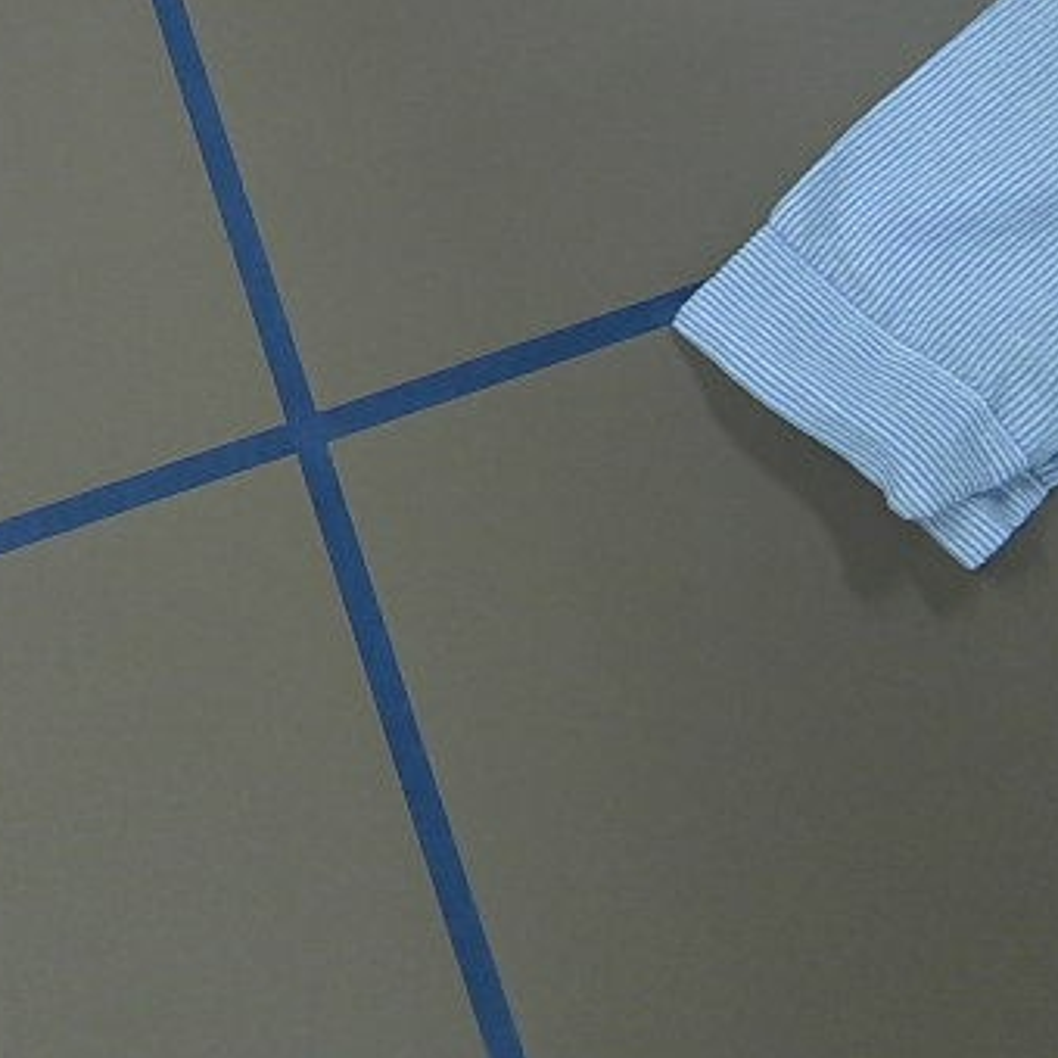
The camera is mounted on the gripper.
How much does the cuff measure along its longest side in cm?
11.4 cm

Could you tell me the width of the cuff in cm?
3.9 cm

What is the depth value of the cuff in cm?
44.1 cm

